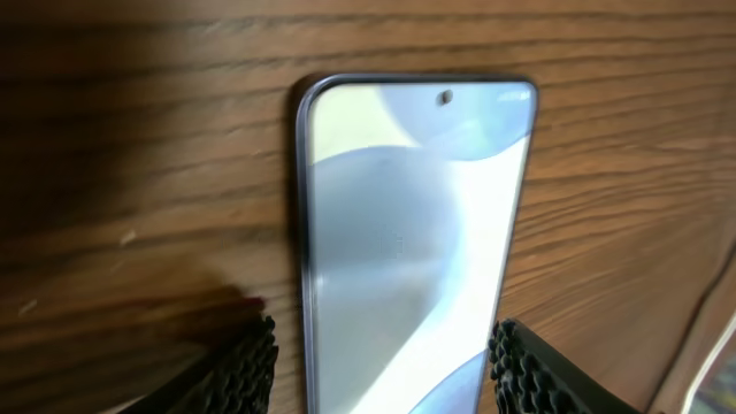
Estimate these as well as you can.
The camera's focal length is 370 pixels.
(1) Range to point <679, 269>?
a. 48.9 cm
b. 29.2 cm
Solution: b.
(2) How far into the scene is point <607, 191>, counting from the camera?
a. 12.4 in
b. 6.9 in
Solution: b.
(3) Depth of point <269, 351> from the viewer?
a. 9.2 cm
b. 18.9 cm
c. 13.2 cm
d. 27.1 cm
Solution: a.
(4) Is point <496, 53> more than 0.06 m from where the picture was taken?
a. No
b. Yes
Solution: b.
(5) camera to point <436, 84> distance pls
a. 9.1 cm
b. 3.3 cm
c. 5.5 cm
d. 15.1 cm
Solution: a.
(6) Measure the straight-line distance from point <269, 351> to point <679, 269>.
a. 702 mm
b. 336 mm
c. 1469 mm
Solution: b.
